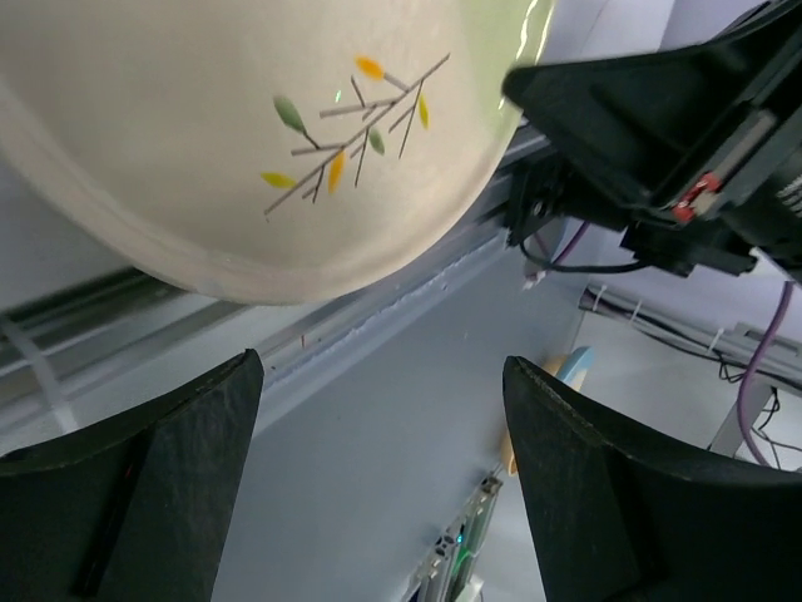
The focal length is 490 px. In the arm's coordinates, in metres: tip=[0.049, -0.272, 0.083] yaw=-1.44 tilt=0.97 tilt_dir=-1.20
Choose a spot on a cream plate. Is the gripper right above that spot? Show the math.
Cream plate: pixel (268, 151)
Spot straight below the gripper: (284, 310)
Offset right in the picture ≈ 0.016 m (measured in the arm's xy plane; from this camera angle, the point appears left of the landing spot)
Offset up in the picture ≈ 0.048 m
Picture right, in the arm's axes = (cos(yaw), sin(yaw)) = (cos(-1.44), sin(-1.44)) = (0.130, -0.991)
Picture up, in the arm's axes = (-sin(yaw), cos(yaw)) = (0.991, 0.130)
Move = offset right * picture right + offset up * picture up = 0.016 * (0.130, -0.991) + 0.048 * (0.991, 0.130) = (0.050, -0.010) m
New position = tip + move = (0.049, -0.272) + (0.050, -0.010) = (0.099, -0.282) m
Length of the move = sqrt(0.050^2 + (-0.010)^2) = 0.051 m
Lined up (within 0.02 m)? 0.051 >= 0.02, so no
